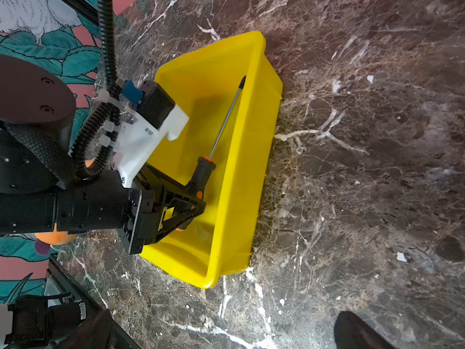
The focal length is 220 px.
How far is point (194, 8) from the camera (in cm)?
40.8
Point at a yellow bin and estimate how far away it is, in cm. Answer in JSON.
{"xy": [225, 225], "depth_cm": 20.2}
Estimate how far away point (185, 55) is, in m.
0.282
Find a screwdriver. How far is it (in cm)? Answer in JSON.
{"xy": [205, 167], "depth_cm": 27.2}
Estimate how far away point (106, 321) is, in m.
0.088
